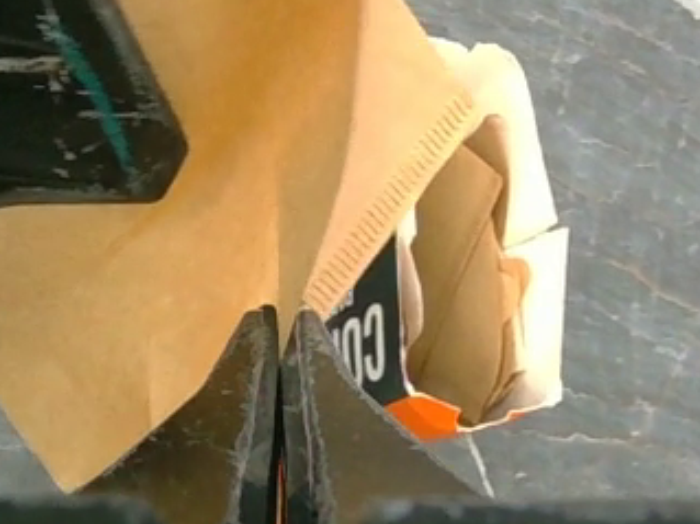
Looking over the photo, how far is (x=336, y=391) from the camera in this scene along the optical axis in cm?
10.8

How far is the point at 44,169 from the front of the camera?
13.4 cm

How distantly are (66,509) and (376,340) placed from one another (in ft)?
0.974

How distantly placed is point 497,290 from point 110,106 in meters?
0.238

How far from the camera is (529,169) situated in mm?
357

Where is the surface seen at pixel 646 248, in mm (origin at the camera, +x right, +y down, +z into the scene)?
(158, -8, 519)

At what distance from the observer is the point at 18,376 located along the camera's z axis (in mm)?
153

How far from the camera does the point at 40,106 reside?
126mm

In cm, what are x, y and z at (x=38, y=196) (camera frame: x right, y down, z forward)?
(-4.5, -1.0, 13.5)

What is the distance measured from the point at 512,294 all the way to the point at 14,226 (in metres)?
0.231

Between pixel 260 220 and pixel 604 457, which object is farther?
pixel 604 457

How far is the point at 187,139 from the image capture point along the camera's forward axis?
0.150m

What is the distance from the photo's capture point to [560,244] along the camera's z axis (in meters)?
0.345

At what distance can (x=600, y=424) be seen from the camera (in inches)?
18.85

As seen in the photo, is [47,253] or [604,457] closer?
[47,253]

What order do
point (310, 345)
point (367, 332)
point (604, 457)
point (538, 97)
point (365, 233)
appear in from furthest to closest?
point (538, 97)
point (604, 457)
point (367, 332)
point (365, 233)
point (310, 345)

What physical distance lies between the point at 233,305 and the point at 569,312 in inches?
14.32

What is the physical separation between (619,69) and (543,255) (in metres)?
0.242

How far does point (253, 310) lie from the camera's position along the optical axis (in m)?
0.143

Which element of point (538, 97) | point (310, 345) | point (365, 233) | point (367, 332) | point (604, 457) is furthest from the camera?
point (538, 97)

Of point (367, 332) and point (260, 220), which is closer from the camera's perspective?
point (260, 220)

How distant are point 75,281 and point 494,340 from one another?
0.713ft

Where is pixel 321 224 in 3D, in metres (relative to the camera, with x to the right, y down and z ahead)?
(-0.005, -0.006, 0.145)
